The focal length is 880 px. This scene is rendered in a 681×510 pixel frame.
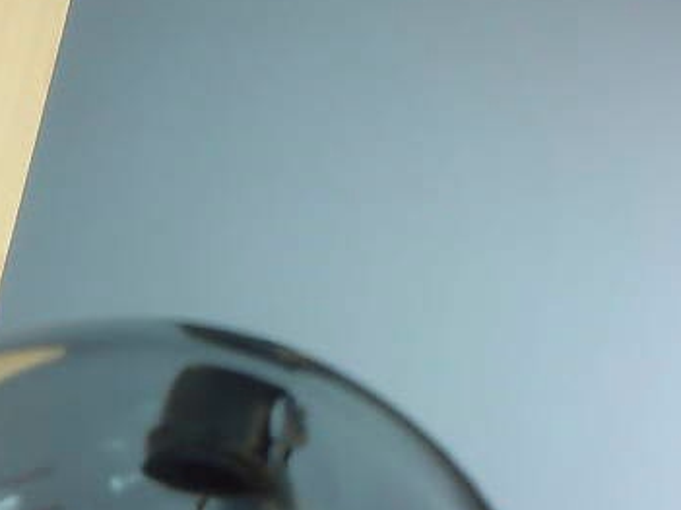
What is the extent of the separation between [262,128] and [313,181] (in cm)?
6.0

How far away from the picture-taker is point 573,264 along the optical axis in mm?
692

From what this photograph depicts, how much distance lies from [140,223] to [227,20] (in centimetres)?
19.0

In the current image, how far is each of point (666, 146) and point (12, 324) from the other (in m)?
0.526

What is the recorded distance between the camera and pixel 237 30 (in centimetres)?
72.6

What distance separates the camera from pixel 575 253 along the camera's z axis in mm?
694

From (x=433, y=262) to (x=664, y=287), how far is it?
171 mm

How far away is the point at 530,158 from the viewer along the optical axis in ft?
2.322

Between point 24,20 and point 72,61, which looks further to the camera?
point 72,61

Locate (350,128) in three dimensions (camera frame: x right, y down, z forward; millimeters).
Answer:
(8, -101, 706)

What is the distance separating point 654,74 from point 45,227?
19.70 inches

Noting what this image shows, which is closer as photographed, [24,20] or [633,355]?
[24,20]

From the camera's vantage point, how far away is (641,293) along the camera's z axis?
2.269 feet

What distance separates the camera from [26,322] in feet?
2.171

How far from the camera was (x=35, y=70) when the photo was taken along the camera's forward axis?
65.8cm

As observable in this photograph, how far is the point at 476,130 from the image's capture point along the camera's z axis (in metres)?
0.711

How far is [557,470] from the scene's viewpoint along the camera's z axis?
2.177 ft

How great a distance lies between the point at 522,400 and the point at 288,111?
0.285 metres

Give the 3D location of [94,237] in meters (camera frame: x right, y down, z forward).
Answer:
(-0.193, -0.013, 0.678)

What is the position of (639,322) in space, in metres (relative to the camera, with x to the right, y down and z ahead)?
(0.220, 0.050, 0.687)
